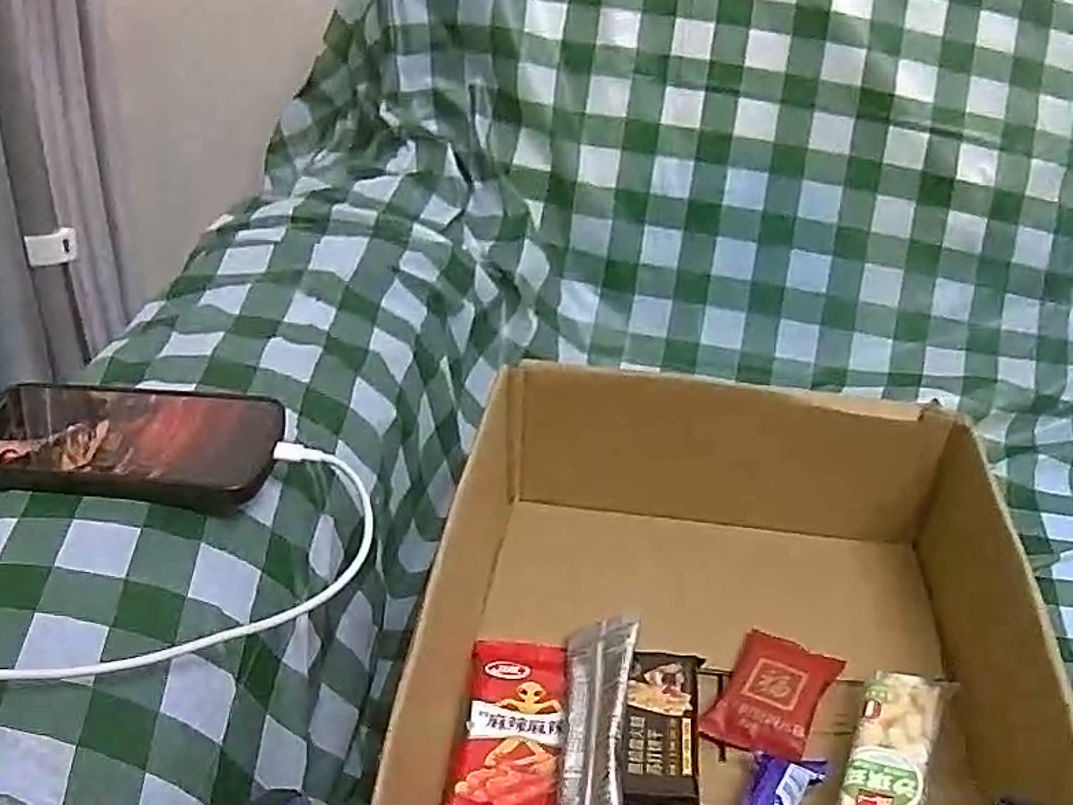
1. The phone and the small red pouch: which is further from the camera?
The small red pouch
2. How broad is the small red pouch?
Approximately 4.9 centimetres
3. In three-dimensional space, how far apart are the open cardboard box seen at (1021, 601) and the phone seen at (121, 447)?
Approximately 43.2 centimetres
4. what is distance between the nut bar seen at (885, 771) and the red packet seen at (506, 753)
Approximately 17.9 centimetres
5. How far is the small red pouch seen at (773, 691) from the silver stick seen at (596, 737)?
Approximately 10.5 centimetres
